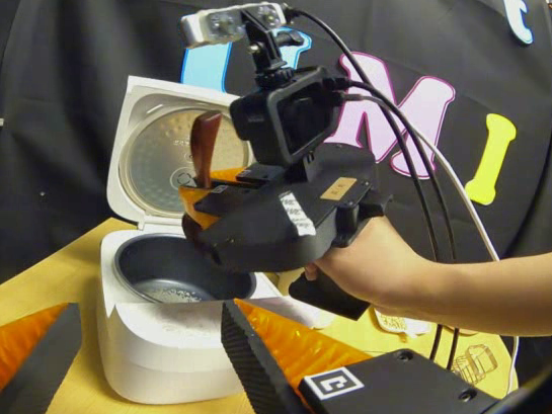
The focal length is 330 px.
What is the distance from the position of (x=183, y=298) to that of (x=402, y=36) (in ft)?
2.933

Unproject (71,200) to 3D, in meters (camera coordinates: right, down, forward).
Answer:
(-0.581, -0.006, 0.796)

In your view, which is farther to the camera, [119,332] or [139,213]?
[139,213]

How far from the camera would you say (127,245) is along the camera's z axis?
0.431 metres

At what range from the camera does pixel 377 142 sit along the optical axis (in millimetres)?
837

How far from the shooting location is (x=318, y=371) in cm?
9.8

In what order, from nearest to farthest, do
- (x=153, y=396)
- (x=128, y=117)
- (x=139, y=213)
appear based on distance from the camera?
1. (x=153, y=396)
2. (x=128, y=117)
3. (x=139, y=213)

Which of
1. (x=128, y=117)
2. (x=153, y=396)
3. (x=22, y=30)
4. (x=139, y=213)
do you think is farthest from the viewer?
(x=22, y=30)

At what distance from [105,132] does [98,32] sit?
322mm

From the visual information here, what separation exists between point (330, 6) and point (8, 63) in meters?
0.929

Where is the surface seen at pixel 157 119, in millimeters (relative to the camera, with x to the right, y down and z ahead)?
(-156, -134, 399)

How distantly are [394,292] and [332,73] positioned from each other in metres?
0.676

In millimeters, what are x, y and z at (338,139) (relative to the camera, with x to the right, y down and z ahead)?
(171, -188, 823)

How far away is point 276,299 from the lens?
1.319 feet

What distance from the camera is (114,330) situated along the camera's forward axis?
27.9 cm

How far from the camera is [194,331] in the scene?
0.981 ft

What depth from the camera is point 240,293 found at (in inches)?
17.94

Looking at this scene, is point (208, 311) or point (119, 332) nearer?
point (119, 332)

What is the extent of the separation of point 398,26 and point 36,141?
3.629 ft

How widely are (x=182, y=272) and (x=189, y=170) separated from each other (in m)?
0.203

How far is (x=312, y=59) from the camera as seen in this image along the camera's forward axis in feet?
2.488

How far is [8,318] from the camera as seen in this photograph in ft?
1.092

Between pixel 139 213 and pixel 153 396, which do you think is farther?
pixel 139 213
